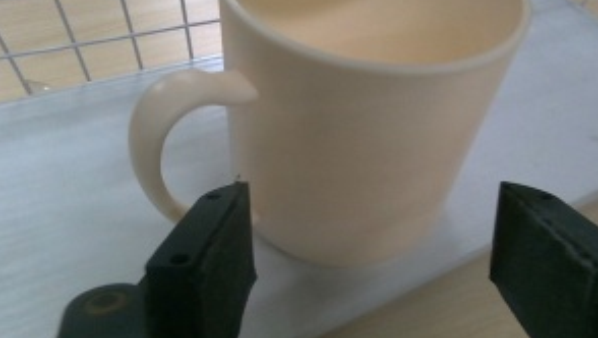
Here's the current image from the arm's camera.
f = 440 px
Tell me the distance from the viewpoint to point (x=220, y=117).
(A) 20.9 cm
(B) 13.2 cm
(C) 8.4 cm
A
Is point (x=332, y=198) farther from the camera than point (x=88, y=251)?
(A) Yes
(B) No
B
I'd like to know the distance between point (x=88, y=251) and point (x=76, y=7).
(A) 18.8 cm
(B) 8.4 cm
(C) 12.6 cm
A
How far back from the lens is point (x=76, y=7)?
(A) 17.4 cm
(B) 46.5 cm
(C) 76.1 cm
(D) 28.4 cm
D
